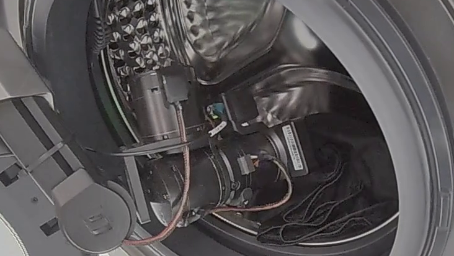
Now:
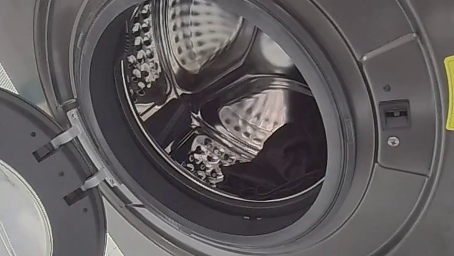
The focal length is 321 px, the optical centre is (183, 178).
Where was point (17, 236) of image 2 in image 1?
out of view
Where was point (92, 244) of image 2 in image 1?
out of view
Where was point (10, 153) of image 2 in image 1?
out of view
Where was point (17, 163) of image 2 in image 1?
out of view
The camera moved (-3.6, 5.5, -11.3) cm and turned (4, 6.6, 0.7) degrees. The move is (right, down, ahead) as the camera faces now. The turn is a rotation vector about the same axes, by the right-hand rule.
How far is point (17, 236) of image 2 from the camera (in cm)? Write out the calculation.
Match in image 1: out of view, so can't triangulate
Estimated depth ≈ 44.1 cm
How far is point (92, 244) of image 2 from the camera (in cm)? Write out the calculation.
Match in image 1: out of view, so can't triangulate
Estimated depth ≈ 48.0 cm
